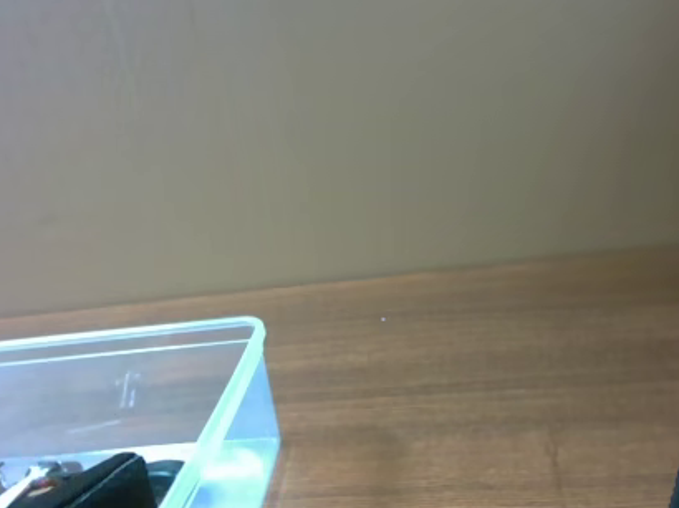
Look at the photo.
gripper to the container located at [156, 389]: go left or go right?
left
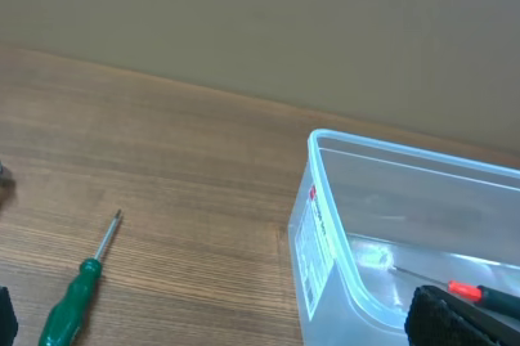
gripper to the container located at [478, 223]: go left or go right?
right
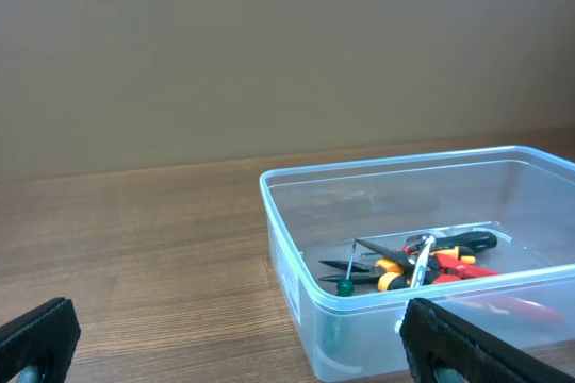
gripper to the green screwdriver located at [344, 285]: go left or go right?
right
